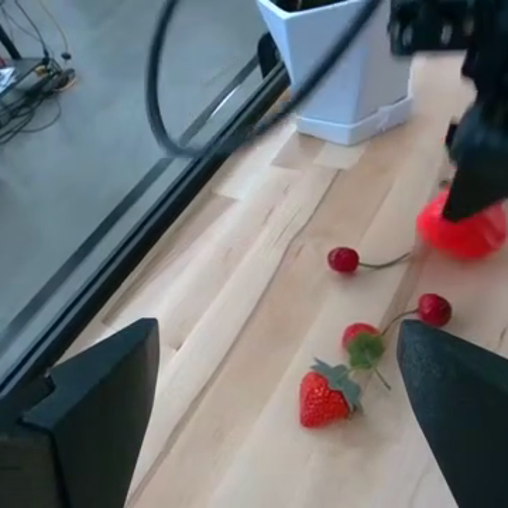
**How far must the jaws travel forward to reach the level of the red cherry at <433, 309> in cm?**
Approximately 18.2cm

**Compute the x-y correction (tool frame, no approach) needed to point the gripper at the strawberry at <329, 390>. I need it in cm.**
4.6cm right; 11.7cm down

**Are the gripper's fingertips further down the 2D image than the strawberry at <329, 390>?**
No

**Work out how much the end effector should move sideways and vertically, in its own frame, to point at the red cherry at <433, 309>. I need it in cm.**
12.2cm right; 8.2cm down

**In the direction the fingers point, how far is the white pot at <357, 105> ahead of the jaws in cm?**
Approximately 35.9cm

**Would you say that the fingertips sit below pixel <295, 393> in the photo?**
No

